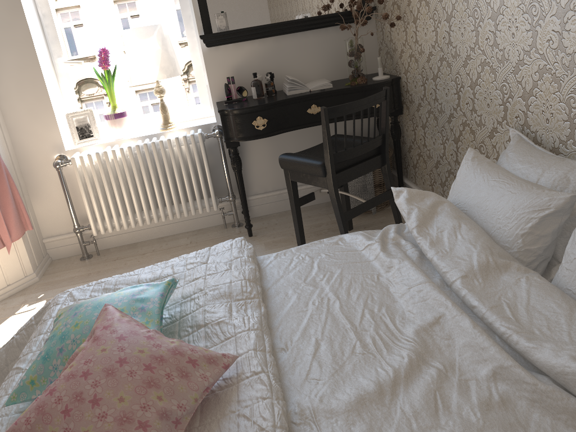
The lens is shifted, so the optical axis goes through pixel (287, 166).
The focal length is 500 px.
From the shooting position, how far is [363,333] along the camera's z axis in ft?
4.10

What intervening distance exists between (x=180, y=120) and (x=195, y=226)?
0.74 meters

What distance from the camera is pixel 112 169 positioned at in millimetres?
3014

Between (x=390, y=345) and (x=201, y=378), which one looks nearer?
(x=201, y=378)

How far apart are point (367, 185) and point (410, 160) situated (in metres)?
0.33

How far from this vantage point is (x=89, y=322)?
1.22m

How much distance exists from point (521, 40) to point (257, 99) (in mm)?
1594

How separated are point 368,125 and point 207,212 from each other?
1414 millimetres

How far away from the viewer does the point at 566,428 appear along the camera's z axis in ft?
2.90

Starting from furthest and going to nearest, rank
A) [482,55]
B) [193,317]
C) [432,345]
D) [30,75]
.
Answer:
1. [30,75]
2. [482,55]
3. [193,317]
4. [432,345]

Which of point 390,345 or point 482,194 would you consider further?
point 482,194

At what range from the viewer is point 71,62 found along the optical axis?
3145 mm

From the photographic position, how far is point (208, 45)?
3042 mm

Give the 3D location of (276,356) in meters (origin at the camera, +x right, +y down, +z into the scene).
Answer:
(-0.03, 0.47, 1.22)

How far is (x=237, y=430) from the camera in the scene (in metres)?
0.96

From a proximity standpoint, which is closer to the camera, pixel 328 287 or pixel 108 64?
pixel 328 287

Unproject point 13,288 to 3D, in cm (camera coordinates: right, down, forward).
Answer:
(-159, 71, 287)

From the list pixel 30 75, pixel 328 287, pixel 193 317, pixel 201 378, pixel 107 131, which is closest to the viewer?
pixel 201 378

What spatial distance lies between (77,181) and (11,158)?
39 cm

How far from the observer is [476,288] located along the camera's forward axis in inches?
50.0

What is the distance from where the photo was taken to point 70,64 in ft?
10.3

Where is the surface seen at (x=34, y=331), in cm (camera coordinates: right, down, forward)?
(-77, 50, 151)

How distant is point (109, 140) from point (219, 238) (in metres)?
0.93
